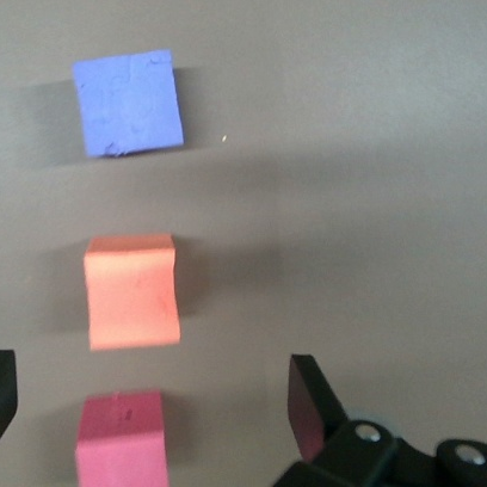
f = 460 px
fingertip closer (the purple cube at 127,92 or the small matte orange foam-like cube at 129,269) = small matte orange foam-like cube
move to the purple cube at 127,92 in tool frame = 24 mm left; 121 mm up; 133 mm forward
